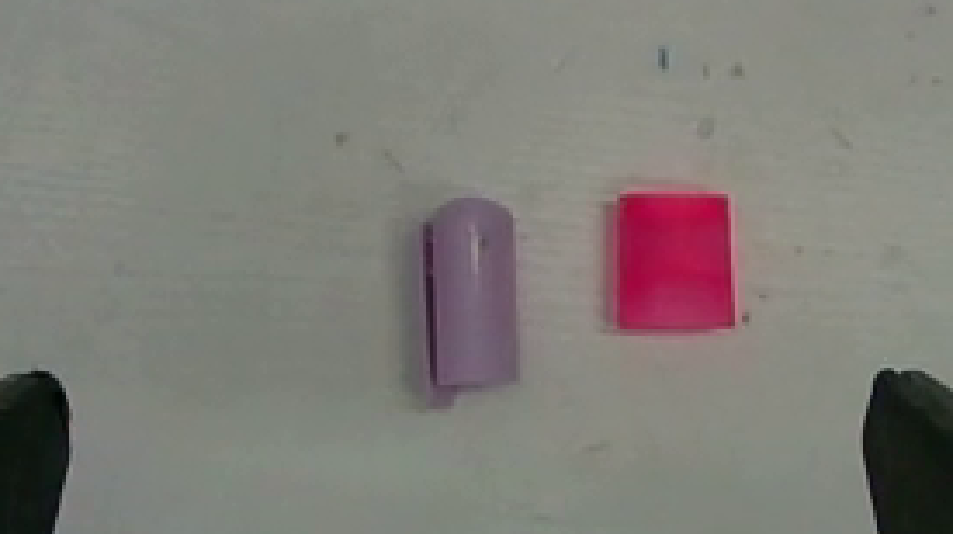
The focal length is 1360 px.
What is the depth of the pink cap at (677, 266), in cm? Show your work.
True size: about 3.1 cm
Edge pixels: (677, 192), (677, 331)
Size in pixels = 331 - 192 = 139 px
Depth = focal length * true size / size in pixels = 1360 * 3.1 / 139 = 30.3 cm
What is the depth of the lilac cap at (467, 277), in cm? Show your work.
True size: about 4.0 cm
Edge pixels: (465, 199), (471, 386)
Size in pixels = sqrt((471 - 465)^2 + (386 - 199)^2) = 187 px
Depth = focal length * true size / size in pixels = 1360 * 4.0 / 187 = 29.1 cm
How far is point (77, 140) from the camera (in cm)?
29.5
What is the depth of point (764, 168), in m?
0.320
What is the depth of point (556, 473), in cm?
30.3
